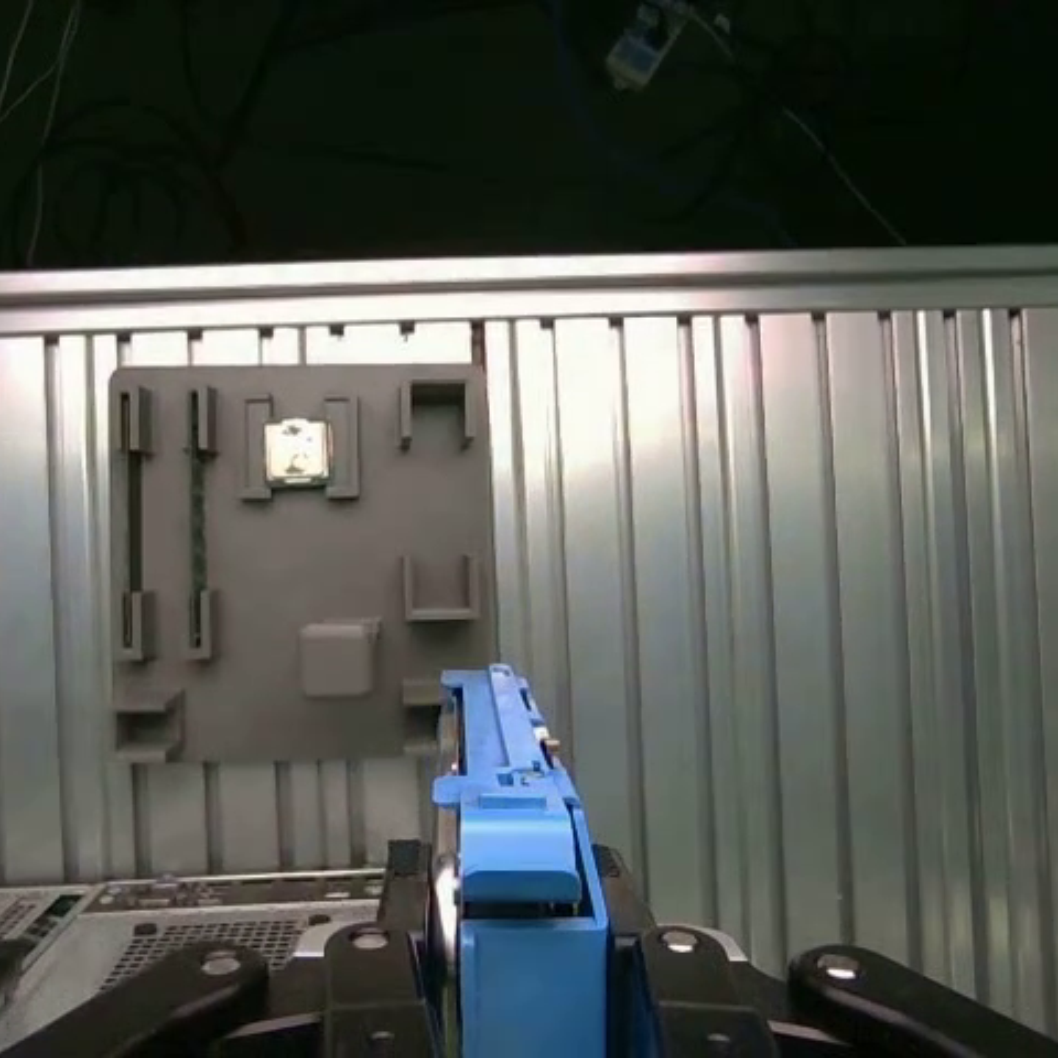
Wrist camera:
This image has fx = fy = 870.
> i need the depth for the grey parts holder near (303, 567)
About 476 mm.
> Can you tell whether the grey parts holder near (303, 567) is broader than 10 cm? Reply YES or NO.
YES
